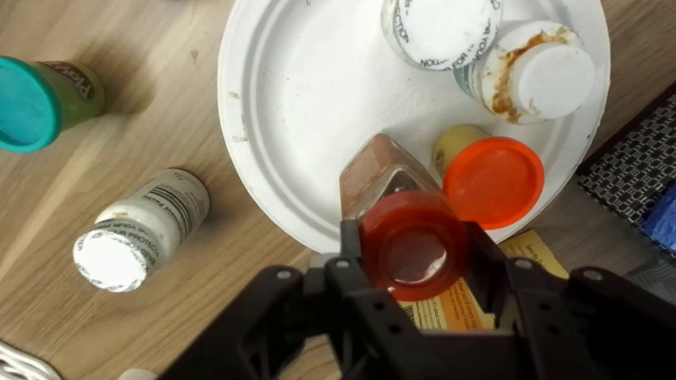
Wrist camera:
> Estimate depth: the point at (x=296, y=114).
24.6 cm
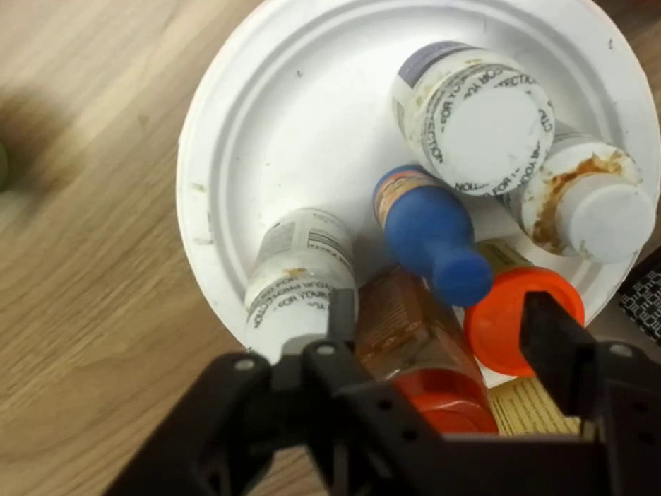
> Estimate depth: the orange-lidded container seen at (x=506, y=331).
21.6 cm
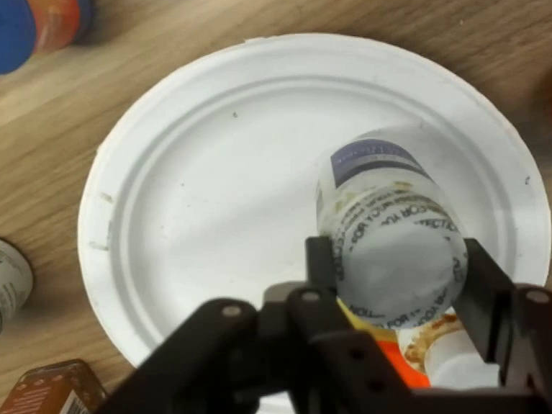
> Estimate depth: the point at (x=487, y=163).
21.9 cm
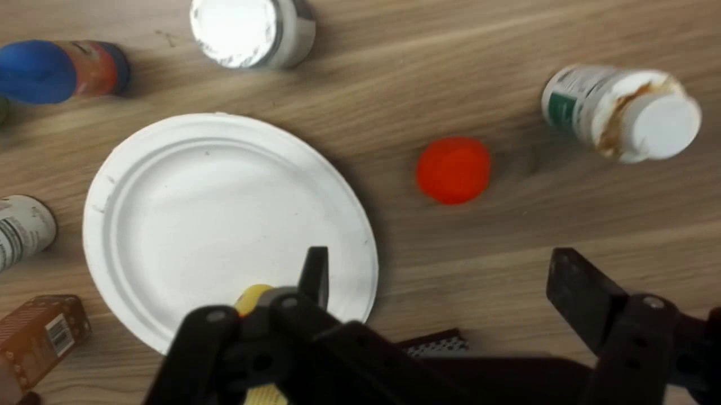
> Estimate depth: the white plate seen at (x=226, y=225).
31.3 cm
